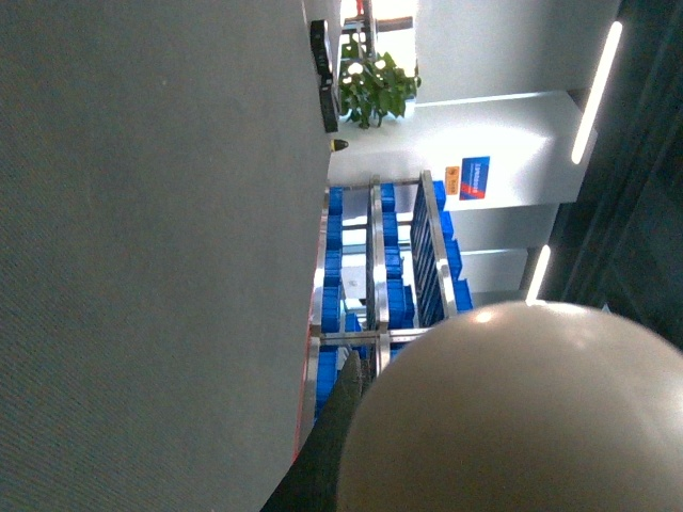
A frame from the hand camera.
> From the camera's point of view, is point [201, 445] more than 55 cm away? True or false?
false
> From the camera's point of view, is point [310, 230] more than 70 cm away? True or false?
true
> From the camera's point of view, is point [128, 242] more than 50 cm away? True or false?
false
> From the camera's point of view, is point [77, 379] more than 13 cm away? True or false?
true
> From the camera's point of view, is point [106, 477] more than 18 cm away? True or false?
true
> From the camera's point of view, is point [32, 60] more than 10 cm away? True or false?
true
> Where along the depth axis is point [116, 398], counting from the camera? Measure in centimeters. Tell me briefly.
Estimated at 26.7 cm.
